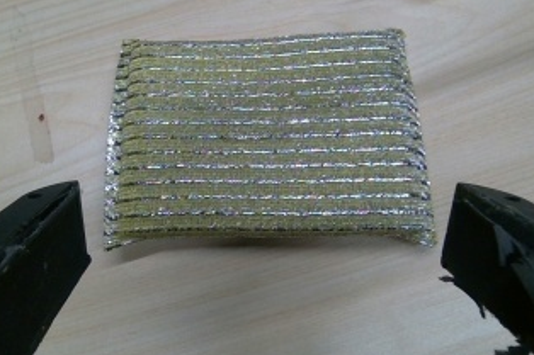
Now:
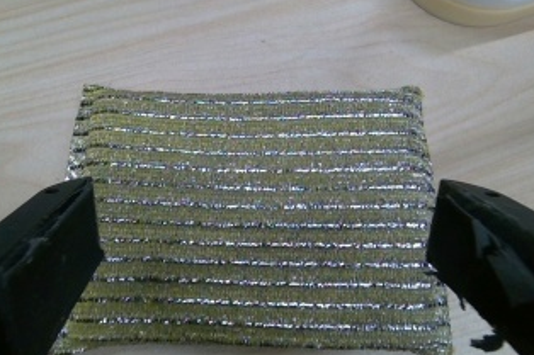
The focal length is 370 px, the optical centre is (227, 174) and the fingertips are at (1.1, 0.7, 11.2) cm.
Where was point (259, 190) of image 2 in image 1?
[270, 109]
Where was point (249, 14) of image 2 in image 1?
out of view
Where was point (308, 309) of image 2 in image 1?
[312, 200]
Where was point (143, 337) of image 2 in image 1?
[179, 226]
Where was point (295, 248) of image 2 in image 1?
[300, 154]
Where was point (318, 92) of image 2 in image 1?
[316, 33]
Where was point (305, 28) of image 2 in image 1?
out of view
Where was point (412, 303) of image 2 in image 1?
[399, 192]
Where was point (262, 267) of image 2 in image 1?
[274, 169]
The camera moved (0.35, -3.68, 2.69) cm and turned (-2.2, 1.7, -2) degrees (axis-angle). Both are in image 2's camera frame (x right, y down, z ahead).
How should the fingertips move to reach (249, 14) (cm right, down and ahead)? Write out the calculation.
Match in image 1: out of view, so can't triangulate
Estimated depth ≈ 15.7 cm
Right of the camera = (x - centre x) × depth / focal length = (249 - 227) × 15.7 / 370 = 0.9 cm
Down from the camera = (y - centre y) × depth / focal length = (14 - 174) × 15.7 / 370 = -6.8 cm
Offset = (right, down, depth) - fingertips = (0.9, -6.8, 15.7) - (1.1, 0.7, 11.2) = (-0.2, -7.5, 4.5) cm
Between the fingers? no
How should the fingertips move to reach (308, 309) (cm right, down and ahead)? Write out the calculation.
Match in image 1: (312, 200)
Lens distortion: small
With the camera's turn undone = (312, 200) rotated by (2.2, -1.7, 2) degrees = (300, 188)
Shift in y = 188 - 309 = -121 px
Pixels from centre = 188 - 174 = 14 px
Depth = (focal length × move down - pixels from centre × move ahead) / shift = (370 × (-3.68) - 14 × 2.69) / (-121) = (-1361.6 - 37.66) / (-121) = -1399.26 / (-121) = 11.6 cm
Right of the camera = (x - centre x) × depth / focal length = (308 - 227) × 11.6 / 370 = 2.5 cm
Down from the camera = (y - centre y) × depth / focal length = (309 - 174) × 11.6 / 370 = 4.2 cm
Offset = (right, down, depth) - fingertips = (2.5, 4.2, 11.6) - (1.1, 0.7, 11.2) = (1.4, 3.5, 0.4) cm
Between the fingers? no
